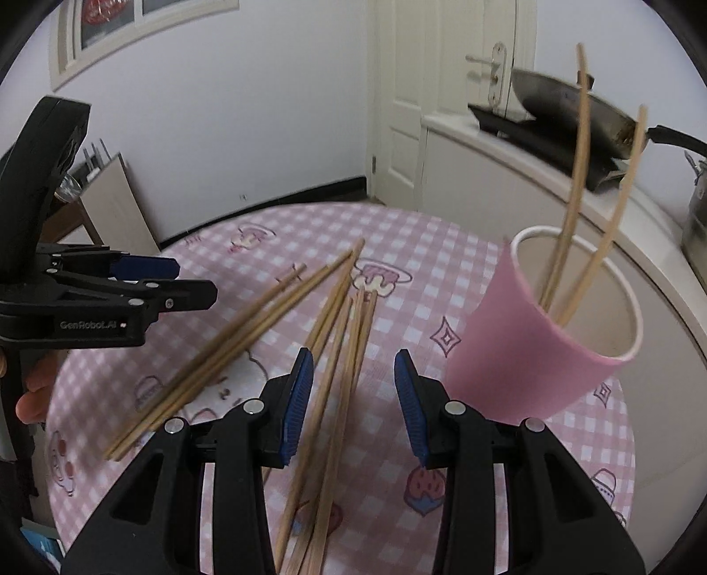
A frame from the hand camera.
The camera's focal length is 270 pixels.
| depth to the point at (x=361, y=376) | 0.177 metres |
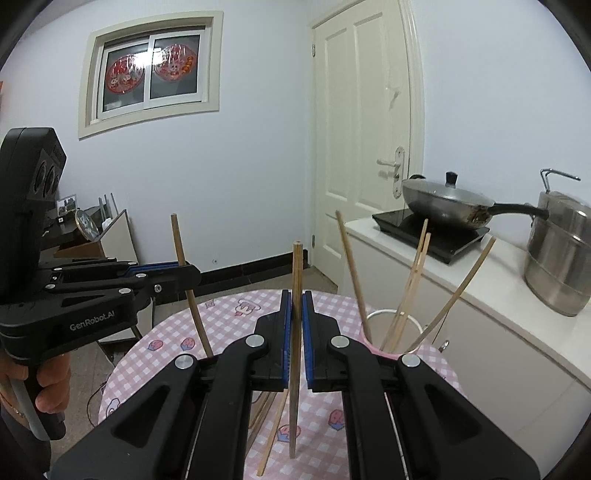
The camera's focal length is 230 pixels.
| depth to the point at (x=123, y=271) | 0.129 metres |
